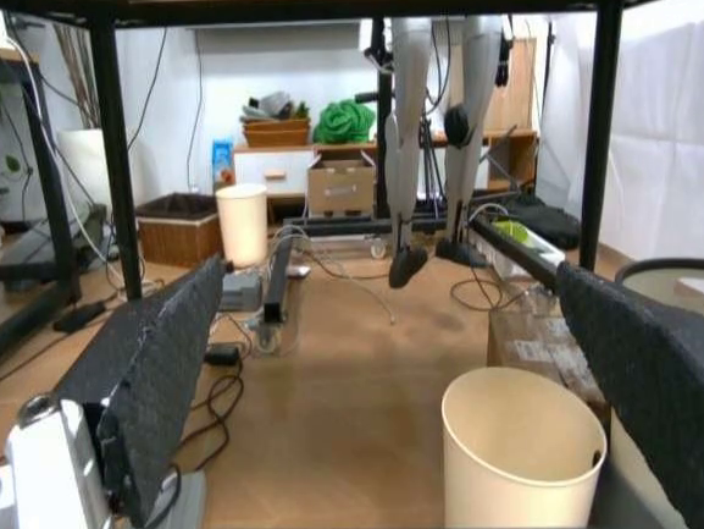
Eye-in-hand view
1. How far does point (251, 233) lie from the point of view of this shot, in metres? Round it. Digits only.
1.90
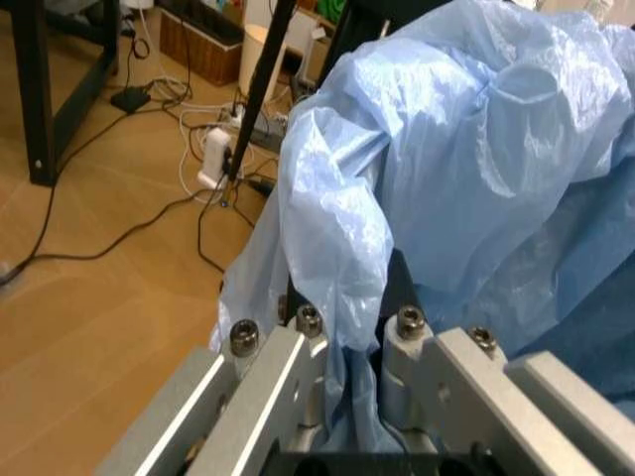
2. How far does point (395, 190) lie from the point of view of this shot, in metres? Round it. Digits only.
0.12
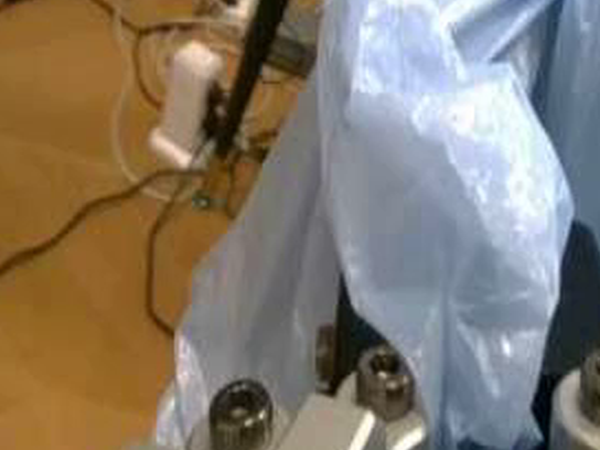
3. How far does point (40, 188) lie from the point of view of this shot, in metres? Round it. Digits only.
1.24
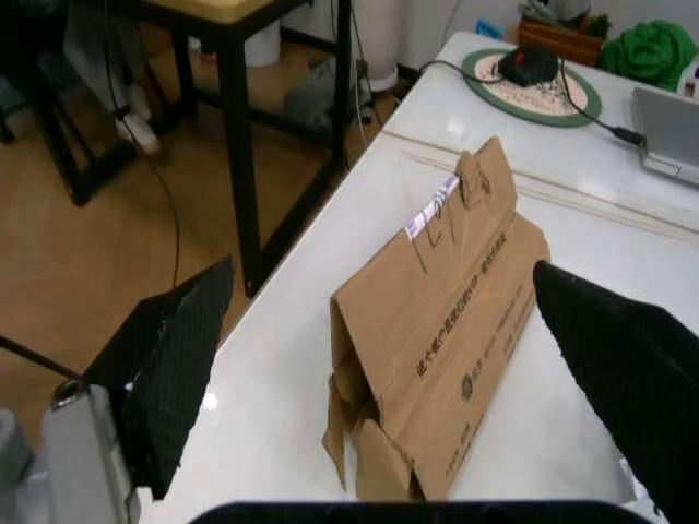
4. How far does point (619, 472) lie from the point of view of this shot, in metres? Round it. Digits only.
0.23
